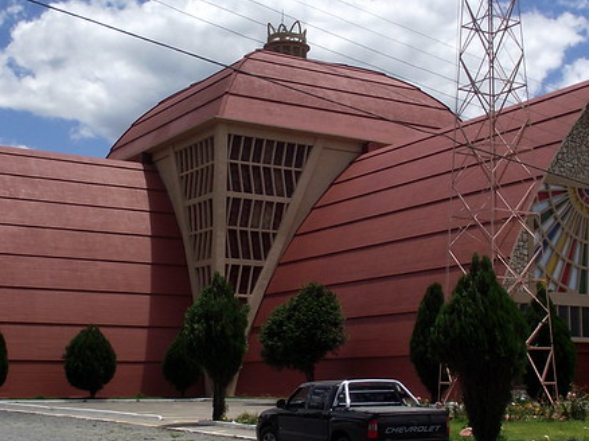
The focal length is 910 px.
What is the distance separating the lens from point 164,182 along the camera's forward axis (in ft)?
168

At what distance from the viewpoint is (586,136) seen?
120 ft

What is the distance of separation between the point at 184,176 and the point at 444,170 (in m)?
16.3

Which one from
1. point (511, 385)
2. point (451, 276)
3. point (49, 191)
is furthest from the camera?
point (49, 191)

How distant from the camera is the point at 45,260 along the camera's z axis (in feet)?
143

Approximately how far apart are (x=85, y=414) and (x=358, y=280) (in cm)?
1339

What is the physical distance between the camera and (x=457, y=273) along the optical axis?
109 ft

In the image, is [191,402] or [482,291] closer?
[482,291]

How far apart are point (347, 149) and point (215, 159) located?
296 inches

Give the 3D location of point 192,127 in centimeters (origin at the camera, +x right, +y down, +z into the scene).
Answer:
(-516, -477, 4674)

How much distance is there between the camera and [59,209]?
46084 mm

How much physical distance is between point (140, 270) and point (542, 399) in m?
24.7

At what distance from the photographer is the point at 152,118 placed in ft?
178

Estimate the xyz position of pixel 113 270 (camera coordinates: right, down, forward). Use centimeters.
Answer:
(-887, 248, 4534)

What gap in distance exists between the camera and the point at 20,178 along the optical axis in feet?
153

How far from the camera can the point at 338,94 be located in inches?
1952

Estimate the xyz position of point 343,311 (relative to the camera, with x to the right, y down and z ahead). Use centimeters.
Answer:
(208, 383, 3837)

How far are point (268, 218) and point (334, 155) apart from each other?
5.21m

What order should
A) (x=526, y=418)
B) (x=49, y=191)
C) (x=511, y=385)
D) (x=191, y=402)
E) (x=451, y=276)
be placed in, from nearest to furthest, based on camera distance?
(x=511, y=385)
(x=526, y=418)
(x=451, y=276)
(x=191, y=402)
(x=49, y=191)

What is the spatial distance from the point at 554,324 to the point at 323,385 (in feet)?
49.5

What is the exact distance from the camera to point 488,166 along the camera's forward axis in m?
34.5

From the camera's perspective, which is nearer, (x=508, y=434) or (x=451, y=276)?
(x=508, y=434)

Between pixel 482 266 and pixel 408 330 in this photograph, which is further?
pixel 408 330
